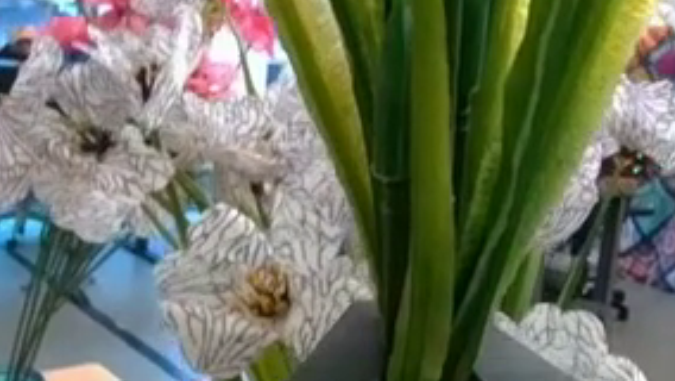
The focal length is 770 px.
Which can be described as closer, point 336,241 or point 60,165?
point 336,241

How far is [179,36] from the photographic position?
6.86 inches

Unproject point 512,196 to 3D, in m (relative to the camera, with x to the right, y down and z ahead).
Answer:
(0.020, 0.001, 0.086)

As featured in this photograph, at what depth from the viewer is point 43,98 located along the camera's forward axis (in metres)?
0.168

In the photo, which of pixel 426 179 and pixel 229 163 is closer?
pixel 426 179

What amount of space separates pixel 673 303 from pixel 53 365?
3769 millimetres

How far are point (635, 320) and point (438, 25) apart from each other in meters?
4.703

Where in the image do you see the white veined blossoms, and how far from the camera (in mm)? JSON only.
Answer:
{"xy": [248, 275], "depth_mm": 136}

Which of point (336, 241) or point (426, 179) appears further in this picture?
point (336, 241)

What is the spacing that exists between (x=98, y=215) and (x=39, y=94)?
2.9cm

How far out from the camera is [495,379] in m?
0.080

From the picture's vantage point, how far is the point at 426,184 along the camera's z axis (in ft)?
0.276

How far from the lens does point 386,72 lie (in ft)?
0.279

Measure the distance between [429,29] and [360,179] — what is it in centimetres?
2.0

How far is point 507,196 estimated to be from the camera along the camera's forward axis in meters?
0.086

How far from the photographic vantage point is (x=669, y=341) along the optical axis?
4.020 meters

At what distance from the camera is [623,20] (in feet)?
0.267

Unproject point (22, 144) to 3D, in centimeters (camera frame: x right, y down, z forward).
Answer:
(-6.9, -1.0, 17.0)
